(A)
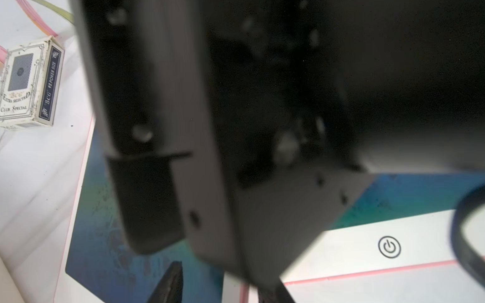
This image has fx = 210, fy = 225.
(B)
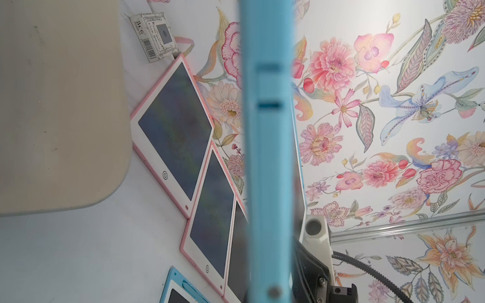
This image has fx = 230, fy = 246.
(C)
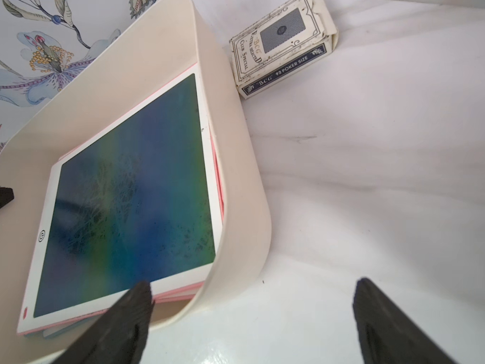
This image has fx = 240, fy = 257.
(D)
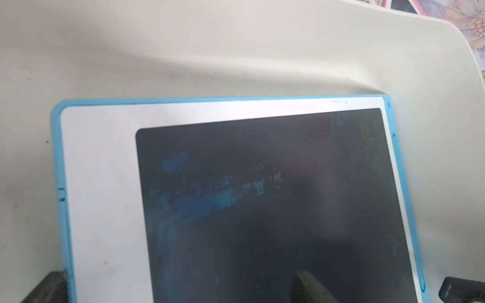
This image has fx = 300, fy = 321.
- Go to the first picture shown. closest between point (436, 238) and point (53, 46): point (436, 238)
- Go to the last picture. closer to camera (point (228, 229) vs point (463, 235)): point (228, 229)
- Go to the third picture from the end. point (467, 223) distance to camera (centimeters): 79.0
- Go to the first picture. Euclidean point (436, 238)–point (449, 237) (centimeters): 0.7
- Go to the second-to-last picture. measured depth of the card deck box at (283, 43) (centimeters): 20.7
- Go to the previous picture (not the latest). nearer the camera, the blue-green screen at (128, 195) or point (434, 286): point (434, 286)
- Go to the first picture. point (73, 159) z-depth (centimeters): 19.8
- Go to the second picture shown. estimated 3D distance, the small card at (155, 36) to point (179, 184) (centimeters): 23.5
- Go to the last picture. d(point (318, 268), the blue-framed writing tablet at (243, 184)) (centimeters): 6.9
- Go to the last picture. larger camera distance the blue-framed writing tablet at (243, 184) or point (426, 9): point (426, 9)
